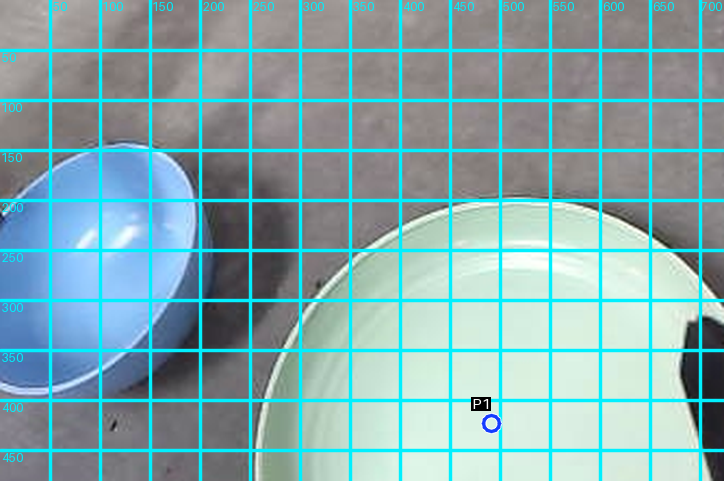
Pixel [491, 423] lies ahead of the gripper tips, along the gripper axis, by 8.8 inches.
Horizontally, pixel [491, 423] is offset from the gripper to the right.
